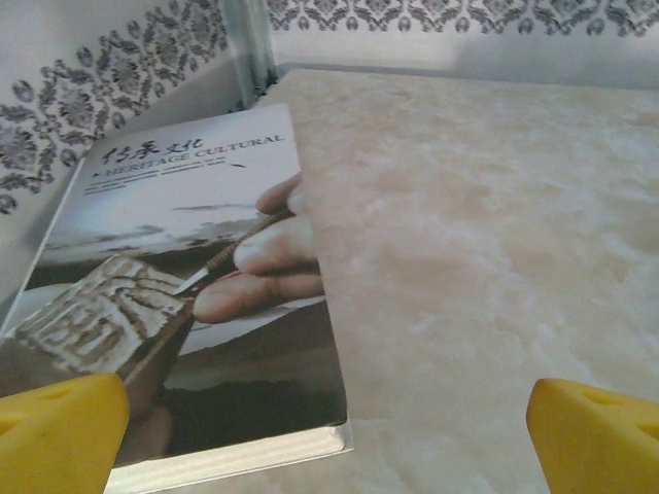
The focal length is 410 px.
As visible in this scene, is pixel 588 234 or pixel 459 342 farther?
pixel 588 234

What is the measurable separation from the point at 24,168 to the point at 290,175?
7.76 inches

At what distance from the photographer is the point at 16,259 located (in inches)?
11.74

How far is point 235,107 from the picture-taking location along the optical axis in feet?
1.654

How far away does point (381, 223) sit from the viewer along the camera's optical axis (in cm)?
28.7

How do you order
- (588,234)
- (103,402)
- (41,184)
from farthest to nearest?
(41,184) > (588,234) > (103,402)

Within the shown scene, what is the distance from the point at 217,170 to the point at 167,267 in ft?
0.294

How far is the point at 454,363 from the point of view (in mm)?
210

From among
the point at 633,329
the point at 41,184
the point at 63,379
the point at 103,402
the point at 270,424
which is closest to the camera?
the point at 103,402

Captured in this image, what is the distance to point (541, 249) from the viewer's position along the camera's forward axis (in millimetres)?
254

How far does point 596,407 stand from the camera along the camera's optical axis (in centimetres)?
7.5

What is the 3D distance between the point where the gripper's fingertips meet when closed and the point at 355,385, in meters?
0.120

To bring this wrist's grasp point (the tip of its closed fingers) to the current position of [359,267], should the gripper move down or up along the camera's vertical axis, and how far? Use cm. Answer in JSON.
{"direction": "up", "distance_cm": 2.4}

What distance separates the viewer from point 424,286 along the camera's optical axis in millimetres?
246

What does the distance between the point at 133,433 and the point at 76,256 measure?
127mm

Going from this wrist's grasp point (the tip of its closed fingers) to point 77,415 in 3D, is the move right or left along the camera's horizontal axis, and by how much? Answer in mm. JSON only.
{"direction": "left", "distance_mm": 48}

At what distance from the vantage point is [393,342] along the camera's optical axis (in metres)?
0.222

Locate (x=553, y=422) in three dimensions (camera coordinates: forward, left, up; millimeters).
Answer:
(84, -48, -36)

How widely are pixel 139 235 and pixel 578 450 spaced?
239 millimetres

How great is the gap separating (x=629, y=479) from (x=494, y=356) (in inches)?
5.99

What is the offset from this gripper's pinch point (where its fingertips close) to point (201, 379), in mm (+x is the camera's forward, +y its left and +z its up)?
(82, 54, -22)

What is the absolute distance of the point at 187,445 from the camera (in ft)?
0.514

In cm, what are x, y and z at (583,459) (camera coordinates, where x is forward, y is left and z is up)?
(7.5, -4.9, -3.9)

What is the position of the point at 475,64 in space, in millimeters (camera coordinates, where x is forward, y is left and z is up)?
(429, -163, 199)

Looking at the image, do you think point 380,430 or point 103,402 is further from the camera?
point 380,430

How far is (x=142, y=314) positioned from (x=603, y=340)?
238 millimetres

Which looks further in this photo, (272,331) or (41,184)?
(41,184)
